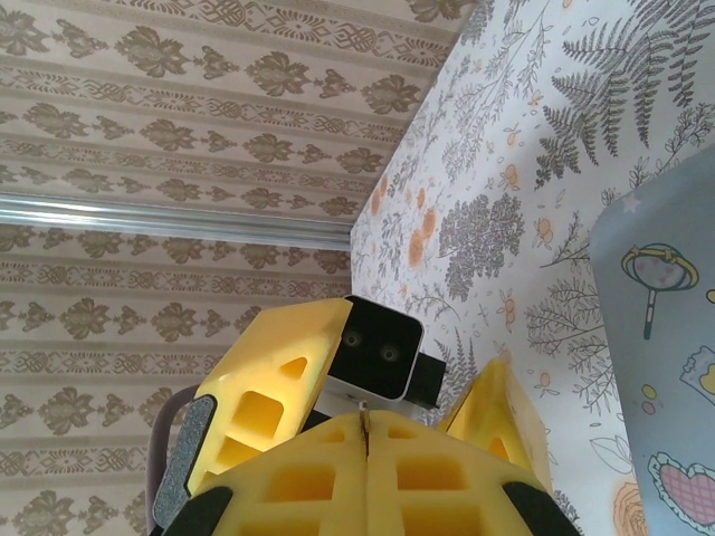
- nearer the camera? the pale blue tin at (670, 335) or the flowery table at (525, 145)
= pale blue tin
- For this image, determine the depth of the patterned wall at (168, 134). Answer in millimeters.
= 593
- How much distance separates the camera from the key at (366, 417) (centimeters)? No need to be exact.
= 9
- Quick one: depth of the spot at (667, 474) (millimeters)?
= 109
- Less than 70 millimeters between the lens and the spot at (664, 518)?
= nope
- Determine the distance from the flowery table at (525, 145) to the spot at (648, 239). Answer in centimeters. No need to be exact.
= 20
